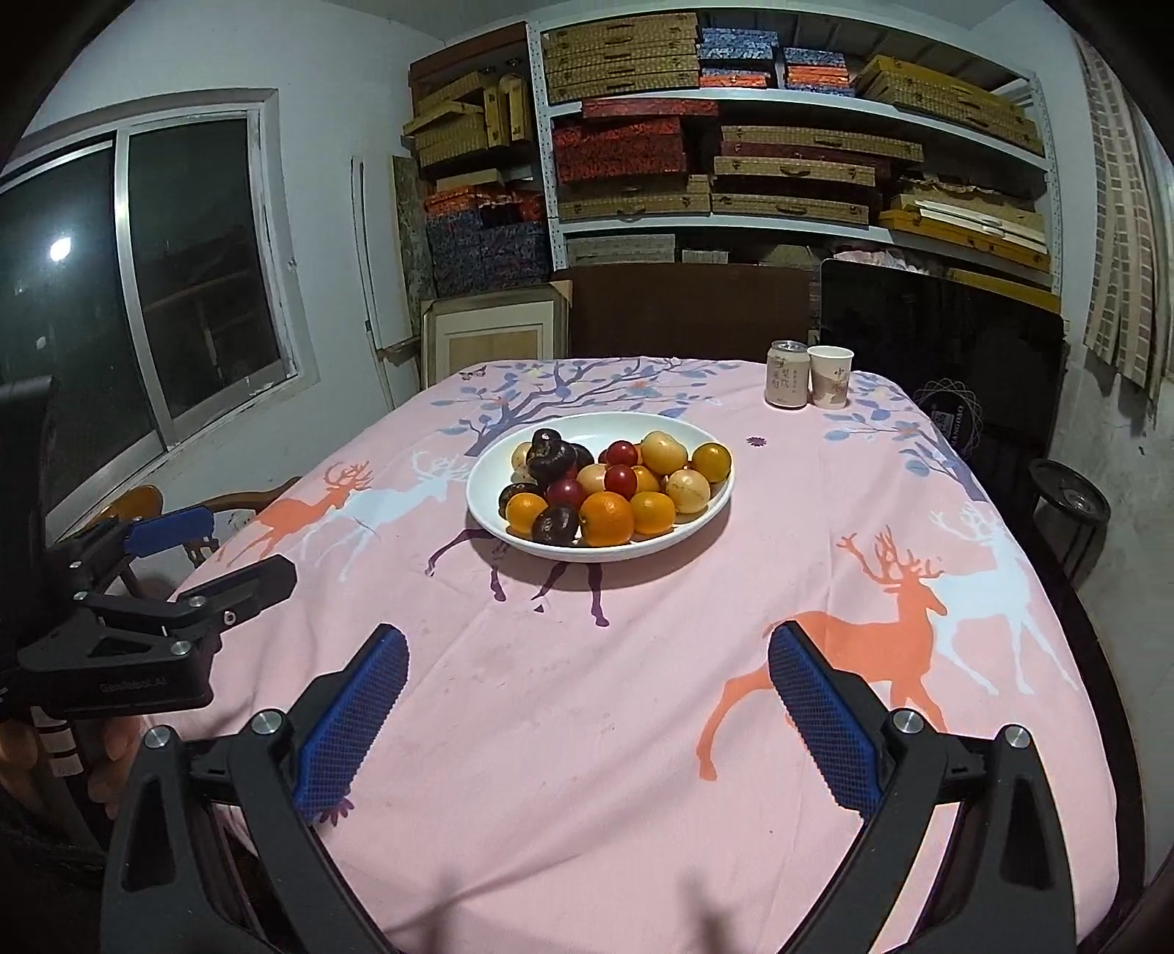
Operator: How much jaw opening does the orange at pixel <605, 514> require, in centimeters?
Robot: 4.1 cm
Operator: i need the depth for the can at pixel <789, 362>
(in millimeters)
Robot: 569 mm
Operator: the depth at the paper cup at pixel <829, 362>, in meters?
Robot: 0.555 m
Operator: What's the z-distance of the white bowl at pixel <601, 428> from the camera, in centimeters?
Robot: 53.3 cm
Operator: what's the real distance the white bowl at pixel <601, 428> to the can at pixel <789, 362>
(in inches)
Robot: 11.4 in
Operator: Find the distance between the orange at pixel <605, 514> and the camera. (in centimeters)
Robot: 34.6 cm
